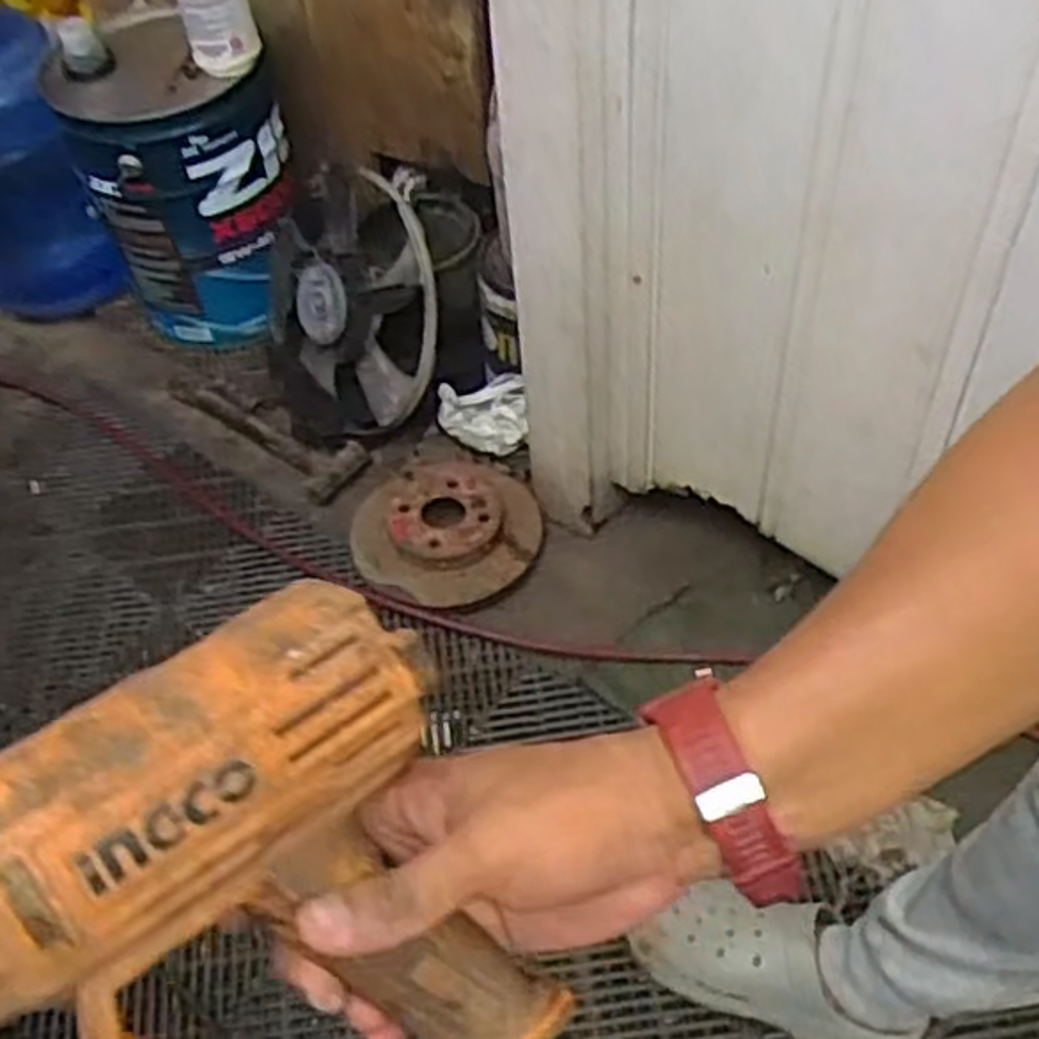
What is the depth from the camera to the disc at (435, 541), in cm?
140.1
